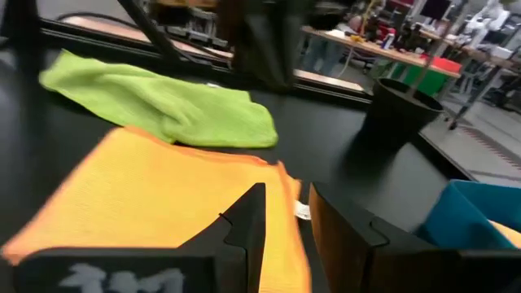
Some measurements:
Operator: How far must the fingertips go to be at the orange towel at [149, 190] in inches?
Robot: Around 6.2 inches.
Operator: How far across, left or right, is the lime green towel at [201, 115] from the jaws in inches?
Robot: 3.6 inches to the left.
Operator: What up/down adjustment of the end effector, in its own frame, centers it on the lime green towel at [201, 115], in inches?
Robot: 1.1 inches down.
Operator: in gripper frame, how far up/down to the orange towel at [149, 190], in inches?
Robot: 2.2 inches down.
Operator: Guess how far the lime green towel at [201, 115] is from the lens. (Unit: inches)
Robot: Around 13.8 inches.
